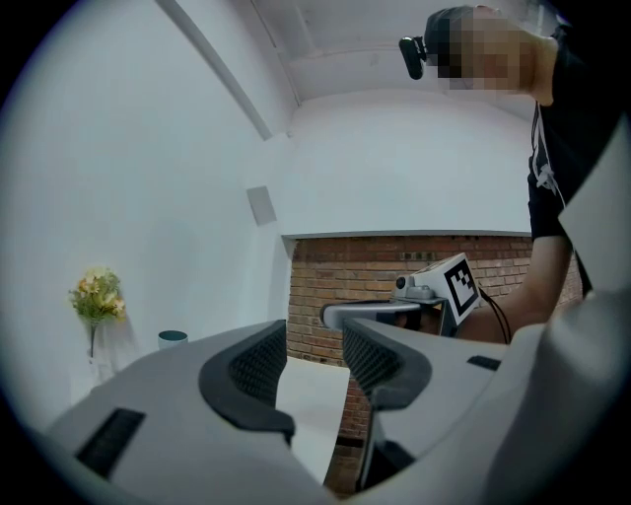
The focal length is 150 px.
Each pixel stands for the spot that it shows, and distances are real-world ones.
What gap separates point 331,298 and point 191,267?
0.722 metres

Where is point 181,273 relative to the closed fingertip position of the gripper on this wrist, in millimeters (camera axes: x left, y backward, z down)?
(507, -337, 29)

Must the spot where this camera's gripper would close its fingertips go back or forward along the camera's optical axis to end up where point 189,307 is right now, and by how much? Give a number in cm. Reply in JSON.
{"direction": "forward", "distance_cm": 35.4}

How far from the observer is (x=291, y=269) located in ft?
3.188

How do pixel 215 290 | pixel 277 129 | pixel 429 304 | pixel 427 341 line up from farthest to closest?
pixel 277 129, pixel 215 290, pixel 429 304, pixel 427 341

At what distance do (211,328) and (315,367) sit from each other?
0.496 metres

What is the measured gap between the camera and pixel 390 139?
82.8 centimetres

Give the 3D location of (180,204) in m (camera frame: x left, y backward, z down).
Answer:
(0.506, -0.437, -0.179)

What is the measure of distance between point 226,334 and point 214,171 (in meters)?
0.773

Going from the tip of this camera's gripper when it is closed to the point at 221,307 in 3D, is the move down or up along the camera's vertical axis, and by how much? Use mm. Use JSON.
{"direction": "down", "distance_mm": 210}

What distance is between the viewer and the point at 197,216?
51.3cm

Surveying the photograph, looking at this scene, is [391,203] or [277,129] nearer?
[391,203]

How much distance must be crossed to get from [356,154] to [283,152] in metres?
0.493

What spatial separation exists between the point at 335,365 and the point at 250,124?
1.595 meters

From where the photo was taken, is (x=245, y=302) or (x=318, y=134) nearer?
(x=245, y=302)

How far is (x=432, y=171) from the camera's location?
69.9cm

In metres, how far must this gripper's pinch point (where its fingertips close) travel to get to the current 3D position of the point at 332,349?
0.845

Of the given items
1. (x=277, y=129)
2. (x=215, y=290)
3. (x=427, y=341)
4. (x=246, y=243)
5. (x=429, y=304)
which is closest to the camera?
(x=427, y=341)

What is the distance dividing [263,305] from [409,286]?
2.426 ft

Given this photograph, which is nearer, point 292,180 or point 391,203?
point 391,203

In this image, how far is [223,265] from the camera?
0.646m

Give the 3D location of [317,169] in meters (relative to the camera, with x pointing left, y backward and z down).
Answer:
(-0.022, -0.925, -0.558)

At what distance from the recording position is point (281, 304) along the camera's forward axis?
33.96 inches

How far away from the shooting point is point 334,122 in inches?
39.92

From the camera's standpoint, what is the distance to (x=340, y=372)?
20.70 inches

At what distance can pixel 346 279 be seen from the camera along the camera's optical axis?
0.855m

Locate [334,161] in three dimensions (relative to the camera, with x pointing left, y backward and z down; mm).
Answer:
(-135, -905, -611)
